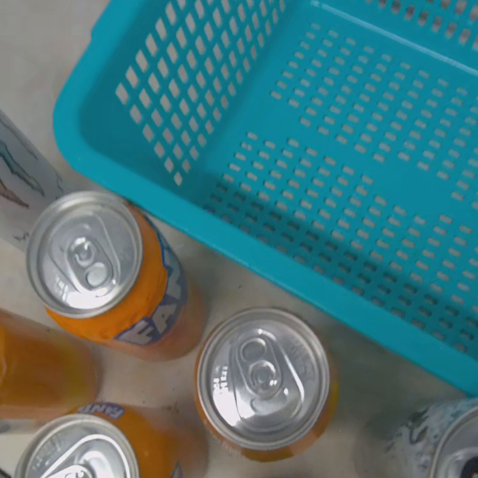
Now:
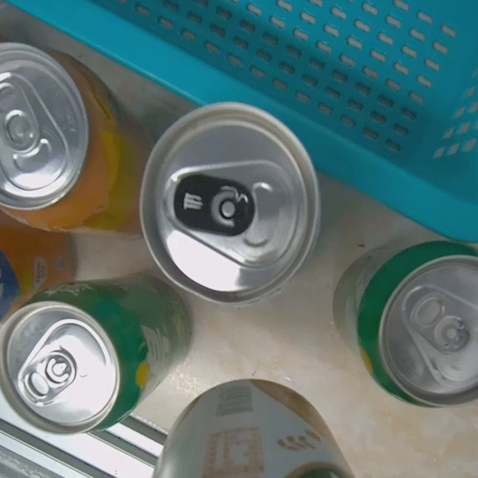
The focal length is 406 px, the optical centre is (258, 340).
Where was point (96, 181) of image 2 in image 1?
[321, 425]
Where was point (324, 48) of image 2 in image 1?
[458, 295]
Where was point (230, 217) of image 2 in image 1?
out of view
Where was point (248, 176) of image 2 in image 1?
out of view
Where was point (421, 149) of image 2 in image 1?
out of view
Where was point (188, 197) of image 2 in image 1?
out of view
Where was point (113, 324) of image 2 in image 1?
out of view
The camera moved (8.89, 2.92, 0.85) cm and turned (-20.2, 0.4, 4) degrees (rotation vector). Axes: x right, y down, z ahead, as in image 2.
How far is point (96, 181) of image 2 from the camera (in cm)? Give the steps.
Same point in image 1: (321, 425)
Lens distortion: small, but non-square pixels can throw off triangulation
Depth by eye ≈ 16.0 cm
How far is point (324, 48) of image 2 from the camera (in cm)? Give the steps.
Same point in image 1: (458, 295)
Lens distortion: small, but non-square pixels can throw off triangulation
Depth by eye ≈ 23.8 cm
